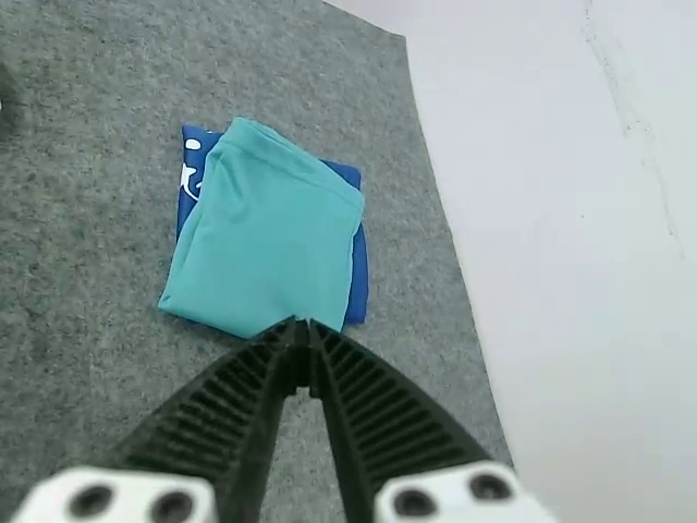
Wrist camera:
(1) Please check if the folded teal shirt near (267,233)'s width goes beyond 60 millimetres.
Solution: Yes.
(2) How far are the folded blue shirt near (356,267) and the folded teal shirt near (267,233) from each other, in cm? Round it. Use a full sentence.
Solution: The real-world distance between the folded blue shirt near (356,267) and the folded teal shirt near (267,233) is approximately 11 centimetres.
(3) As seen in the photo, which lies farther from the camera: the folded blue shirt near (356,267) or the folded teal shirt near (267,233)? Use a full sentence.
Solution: Comparing how far the folded blue shirt near (356,267) and the folded teal shirt near (267,233) are from the camera, the farther is the folded blue shirt.
